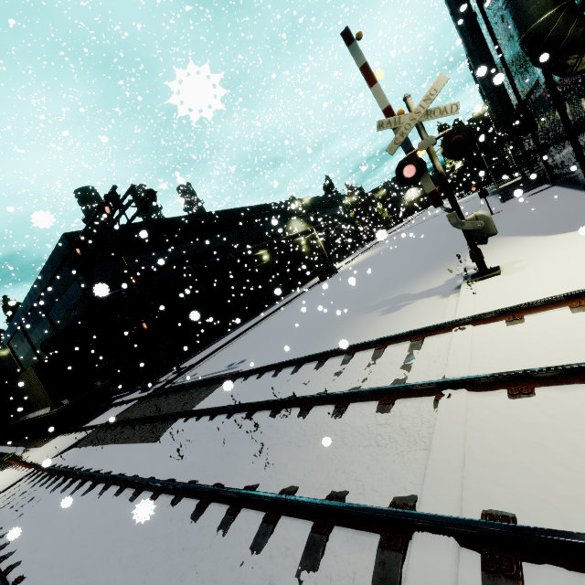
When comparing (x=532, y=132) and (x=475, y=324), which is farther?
(x=532, y=132)

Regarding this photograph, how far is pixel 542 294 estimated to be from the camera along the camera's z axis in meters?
5.44

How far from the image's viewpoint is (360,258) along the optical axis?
37.2 meters

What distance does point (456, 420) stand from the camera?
348 cm

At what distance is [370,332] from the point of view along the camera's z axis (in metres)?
8.84

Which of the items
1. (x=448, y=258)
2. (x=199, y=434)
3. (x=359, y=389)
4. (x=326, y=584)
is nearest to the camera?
(x=326, y=584)

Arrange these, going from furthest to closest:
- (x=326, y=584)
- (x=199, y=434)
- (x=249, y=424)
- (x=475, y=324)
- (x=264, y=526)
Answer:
(x=199, y=434), (x=249, y=424), (x=475, y=324), (x=264, y=526), (x=326, y=584)

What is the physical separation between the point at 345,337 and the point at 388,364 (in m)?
3.56

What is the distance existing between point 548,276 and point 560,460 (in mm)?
4903

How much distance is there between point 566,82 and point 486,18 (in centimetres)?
1124

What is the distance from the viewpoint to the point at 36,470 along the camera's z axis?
11.6 metres

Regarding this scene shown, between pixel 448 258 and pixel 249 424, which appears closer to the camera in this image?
pixel 249 424

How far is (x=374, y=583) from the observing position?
2.36 m

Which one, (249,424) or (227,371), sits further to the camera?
(227,371)

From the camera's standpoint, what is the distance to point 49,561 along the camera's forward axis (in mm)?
5035

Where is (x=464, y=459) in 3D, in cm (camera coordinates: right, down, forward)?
(175, 169, 297)

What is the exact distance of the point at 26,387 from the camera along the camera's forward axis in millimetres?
17531

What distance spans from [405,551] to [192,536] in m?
2.94

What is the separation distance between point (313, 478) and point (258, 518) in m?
0.81

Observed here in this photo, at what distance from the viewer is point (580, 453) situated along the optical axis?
2510 millimetres

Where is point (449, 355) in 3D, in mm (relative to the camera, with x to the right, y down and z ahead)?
(2646, 1057, 4938)

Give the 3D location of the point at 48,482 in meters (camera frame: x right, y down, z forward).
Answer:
(-7.83, 6.10, 9.41)

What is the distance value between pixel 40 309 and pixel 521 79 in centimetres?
3754
